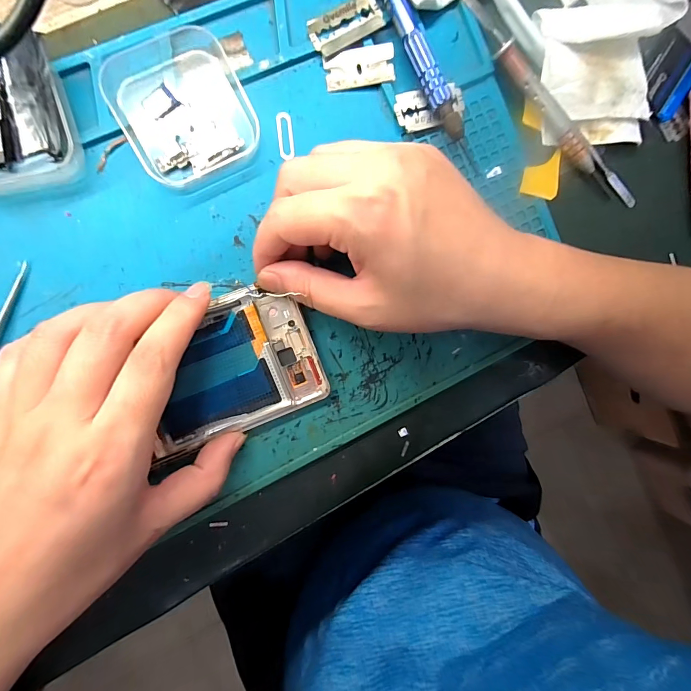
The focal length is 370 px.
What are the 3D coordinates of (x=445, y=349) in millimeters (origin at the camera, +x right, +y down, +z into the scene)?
(62, 2, 232)

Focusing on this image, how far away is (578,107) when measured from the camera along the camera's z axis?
0.227 meters

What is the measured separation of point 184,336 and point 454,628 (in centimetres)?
30.3

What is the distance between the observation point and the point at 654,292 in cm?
18.8

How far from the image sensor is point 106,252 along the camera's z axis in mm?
200

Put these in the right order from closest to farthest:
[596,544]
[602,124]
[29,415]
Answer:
[29,415]
[602,124]
[596,544]

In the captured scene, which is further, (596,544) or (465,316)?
(596,544)

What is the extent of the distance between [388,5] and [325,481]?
27.6cm

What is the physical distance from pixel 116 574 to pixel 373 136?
0.258 metres

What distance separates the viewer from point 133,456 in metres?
0.149

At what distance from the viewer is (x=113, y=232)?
0.200 m

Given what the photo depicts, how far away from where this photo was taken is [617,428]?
3.528 feet

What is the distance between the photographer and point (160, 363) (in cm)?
15.9

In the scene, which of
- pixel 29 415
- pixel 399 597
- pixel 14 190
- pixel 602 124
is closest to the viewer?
pixel 29 415

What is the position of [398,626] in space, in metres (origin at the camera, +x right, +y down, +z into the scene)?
(0.043, 0.226, 0.298)

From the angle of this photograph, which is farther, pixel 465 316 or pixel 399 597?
pixel 399 597

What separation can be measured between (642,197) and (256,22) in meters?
0.266

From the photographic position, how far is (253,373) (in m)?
0.215

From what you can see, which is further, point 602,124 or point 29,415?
point 602,124

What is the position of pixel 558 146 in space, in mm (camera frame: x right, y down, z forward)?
(135, -126, 234)

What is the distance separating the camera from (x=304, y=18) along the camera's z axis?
0.205m

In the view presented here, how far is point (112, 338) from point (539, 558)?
1.285 feet

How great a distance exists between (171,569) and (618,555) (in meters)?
1.364
